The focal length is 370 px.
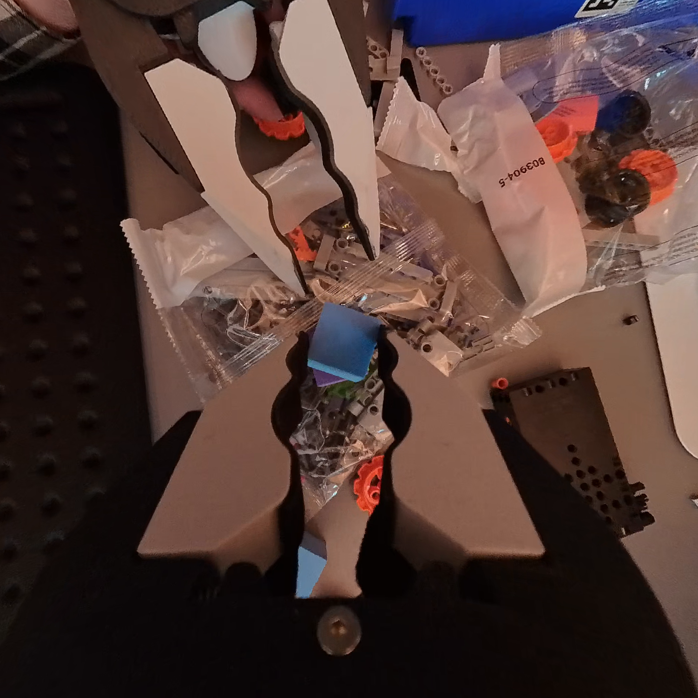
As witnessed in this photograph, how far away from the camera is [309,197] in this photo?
0.234 meters

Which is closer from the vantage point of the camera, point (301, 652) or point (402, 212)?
point (301, 652)

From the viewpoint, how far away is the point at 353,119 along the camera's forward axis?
0.160 m

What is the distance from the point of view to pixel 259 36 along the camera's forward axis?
165 millimetres

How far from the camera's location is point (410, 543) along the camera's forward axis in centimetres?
7.0

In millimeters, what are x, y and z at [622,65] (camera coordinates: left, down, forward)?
(-185, -190, 268)

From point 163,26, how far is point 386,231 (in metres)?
0.141

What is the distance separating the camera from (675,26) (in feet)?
0.862

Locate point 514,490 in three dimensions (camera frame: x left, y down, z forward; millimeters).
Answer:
(-32, 28, 72)

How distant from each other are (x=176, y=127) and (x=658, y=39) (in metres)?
0.319

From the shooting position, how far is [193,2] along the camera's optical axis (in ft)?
0.429

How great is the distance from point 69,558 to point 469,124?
29.6cm

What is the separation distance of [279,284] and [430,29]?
0.670ft

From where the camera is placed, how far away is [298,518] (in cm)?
7.4

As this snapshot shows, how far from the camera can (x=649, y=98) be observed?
0.269m

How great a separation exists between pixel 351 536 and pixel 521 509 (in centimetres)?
18.9

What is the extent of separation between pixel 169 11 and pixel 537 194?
0.202 metres

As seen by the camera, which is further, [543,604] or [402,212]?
[402,212]

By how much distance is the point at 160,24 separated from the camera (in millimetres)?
139

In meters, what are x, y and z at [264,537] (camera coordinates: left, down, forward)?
(0.015, 0.034, 0.066)

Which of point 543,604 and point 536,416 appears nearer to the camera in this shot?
point 543,604
